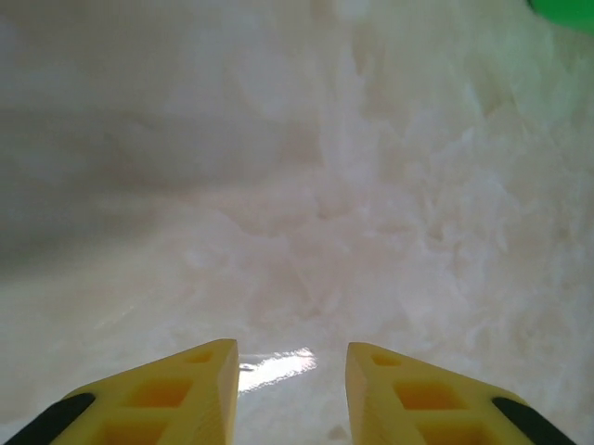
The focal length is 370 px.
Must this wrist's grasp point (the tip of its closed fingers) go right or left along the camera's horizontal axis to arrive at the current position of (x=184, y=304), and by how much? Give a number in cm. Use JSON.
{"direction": "left", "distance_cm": 4.0}

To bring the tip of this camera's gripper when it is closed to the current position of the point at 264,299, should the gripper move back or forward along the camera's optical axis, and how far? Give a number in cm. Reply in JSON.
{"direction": "forward", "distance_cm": 5.6}

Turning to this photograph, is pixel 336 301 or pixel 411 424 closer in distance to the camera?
pixel 411 424

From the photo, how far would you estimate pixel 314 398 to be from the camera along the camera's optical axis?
0.172 metres

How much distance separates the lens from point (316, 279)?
162mm

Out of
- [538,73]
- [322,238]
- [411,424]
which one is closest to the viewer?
[411,424]

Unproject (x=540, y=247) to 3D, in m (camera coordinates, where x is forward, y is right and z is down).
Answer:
(0.263, 0.182, 0.016)

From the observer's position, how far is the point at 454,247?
0.210 m

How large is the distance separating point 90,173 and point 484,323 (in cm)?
24.3

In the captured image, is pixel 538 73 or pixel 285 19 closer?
pixel 285 19

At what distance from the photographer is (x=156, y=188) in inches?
4.81

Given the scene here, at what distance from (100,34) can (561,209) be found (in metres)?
0.309

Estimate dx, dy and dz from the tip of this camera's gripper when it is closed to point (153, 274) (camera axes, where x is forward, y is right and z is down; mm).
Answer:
(32, -48, -17)

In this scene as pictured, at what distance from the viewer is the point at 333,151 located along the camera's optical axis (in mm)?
157

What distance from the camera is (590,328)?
336 mm

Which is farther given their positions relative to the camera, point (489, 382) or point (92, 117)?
point (489, 382)

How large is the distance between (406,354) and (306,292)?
8.3 centimetres

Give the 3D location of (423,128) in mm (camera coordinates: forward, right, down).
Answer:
(183, 67, -49)

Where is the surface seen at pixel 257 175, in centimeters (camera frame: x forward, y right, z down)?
(14.0, -1.3, -1.9)

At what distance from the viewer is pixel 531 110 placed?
0.756ft

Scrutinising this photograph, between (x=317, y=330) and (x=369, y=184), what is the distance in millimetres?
71

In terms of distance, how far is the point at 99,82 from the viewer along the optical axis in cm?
10.9

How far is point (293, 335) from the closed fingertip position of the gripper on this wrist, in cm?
6.8

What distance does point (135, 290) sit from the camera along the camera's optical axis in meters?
0.123

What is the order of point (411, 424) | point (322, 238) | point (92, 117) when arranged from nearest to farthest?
point (411, 424)
point (92, 117)
point (322, 238)

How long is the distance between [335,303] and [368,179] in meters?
0.060

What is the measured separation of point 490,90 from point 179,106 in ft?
0.580
